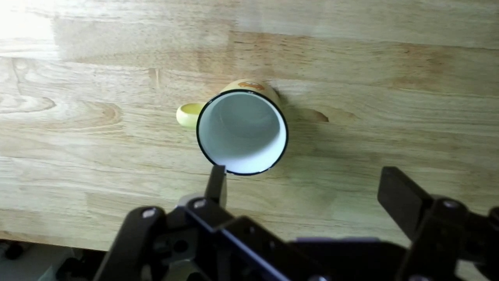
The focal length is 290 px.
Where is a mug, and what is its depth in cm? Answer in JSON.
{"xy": [241, 125], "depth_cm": 37.6}
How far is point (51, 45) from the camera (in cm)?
36.2
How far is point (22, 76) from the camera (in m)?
0.382
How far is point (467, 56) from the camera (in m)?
0.323
